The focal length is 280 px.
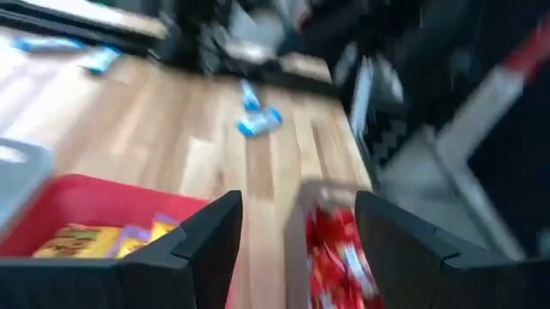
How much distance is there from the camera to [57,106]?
0.405m

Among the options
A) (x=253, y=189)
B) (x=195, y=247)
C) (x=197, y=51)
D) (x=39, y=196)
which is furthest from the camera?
(x=197, y=51)

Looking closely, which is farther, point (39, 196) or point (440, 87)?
point (440, 87)

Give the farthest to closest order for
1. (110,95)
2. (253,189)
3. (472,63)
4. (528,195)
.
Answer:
(528,195)
(472,63)
(110,95)
(253,189)

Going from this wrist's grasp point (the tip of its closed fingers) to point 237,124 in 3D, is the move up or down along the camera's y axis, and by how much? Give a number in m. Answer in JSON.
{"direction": "up", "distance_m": 0.077}

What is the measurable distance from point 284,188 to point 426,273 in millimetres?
364

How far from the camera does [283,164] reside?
0.462 metres

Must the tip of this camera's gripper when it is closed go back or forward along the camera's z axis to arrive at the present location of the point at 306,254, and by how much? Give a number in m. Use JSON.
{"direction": "forward", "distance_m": 0.156}

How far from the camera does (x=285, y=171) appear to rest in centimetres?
45.2

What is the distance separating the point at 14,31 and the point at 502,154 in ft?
7.887

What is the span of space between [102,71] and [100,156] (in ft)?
0.667

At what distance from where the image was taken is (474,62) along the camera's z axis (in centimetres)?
61.9

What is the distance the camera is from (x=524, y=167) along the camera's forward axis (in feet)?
5.523

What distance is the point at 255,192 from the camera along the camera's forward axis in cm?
40.5

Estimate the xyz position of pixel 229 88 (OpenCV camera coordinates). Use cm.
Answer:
(-9.6, -13.9, 57.0)

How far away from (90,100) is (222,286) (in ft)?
1.521

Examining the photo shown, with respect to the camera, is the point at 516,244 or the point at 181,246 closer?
the point at 181,246

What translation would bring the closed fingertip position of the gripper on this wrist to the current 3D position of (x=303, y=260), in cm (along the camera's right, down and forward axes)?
(1.6, 8.1, 15.9)

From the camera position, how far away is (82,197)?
0.279 m

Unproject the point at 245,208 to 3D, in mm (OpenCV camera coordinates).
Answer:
(-43, 70, 381)

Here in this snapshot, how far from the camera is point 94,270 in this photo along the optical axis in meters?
0.035

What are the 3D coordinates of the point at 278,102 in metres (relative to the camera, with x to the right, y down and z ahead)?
(0.003, -0.114, 0.587)

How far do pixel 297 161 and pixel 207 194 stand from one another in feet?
0.550

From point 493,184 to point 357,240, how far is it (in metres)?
2.128

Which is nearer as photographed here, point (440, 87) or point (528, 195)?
point (440, 87)

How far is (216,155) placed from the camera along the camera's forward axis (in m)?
0.431

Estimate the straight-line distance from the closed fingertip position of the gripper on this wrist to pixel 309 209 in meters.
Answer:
0.217
